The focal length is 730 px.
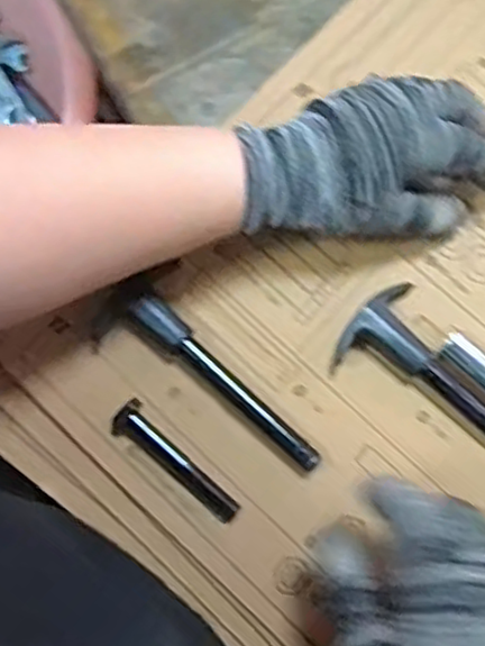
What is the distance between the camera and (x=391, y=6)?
419 mm

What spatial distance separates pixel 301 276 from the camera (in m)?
0.385

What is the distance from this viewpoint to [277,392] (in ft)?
1.220

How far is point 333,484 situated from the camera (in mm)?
357

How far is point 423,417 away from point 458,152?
132 mm

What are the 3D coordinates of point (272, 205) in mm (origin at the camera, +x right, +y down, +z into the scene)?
(14, -54, 341)

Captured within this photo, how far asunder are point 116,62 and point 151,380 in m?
0.198

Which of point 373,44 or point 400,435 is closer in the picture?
point 400,435

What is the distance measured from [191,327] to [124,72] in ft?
0.552

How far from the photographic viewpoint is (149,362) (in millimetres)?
370

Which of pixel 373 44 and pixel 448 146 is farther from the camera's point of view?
pixel 373 44

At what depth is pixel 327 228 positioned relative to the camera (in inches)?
13.81

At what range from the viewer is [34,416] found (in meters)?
0.377

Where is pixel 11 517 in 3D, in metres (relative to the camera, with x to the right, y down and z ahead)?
(-0.095, 0.080, 0.305)

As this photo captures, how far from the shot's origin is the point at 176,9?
1.472ft

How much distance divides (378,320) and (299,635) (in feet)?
0.505

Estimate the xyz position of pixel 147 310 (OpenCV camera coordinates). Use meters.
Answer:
(-0.047, -0.006, 0.372)

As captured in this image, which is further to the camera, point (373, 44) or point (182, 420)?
point (373, 44)

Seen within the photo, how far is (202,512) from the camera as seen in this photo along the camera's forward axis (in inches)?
14.04

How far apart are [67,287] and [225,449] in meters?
0.112

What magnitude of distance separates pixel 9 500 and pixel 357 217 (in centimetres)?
20.3
